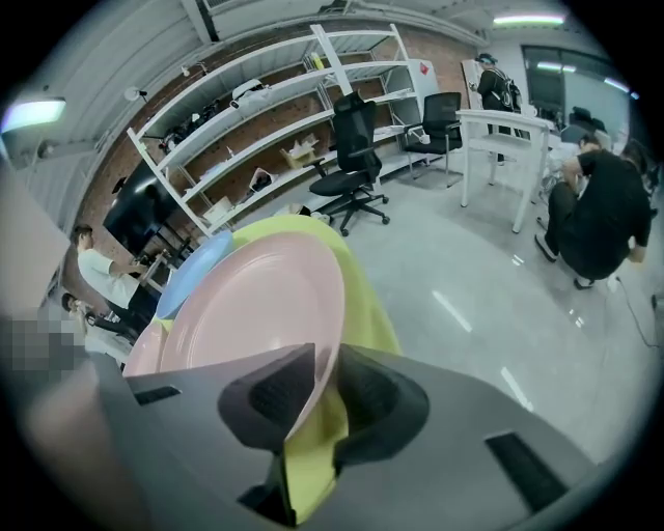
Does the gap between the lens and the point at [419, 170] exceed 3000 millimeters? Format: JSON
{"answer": false}

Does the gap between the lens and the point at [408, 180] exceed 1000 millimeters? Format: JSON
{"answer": true}

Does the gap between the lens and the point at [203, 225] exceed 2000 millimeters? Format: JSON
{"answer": false}

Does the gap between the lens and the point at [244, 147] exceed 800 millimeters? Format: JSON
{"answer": true}

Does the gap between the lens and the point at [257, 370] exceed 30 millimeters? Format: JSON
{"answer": true}

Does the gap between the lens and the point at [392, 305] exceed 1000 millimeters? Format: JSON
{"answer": false}

